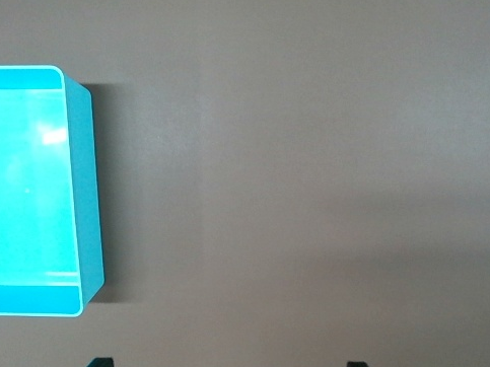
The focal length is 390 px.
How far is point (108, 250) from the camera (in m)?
0.623
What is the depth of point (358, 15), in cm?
55.1
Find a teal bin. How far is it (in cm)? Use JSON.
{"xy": [14, 238], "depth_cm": 62.2}
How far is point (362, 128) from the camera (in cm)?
58.1
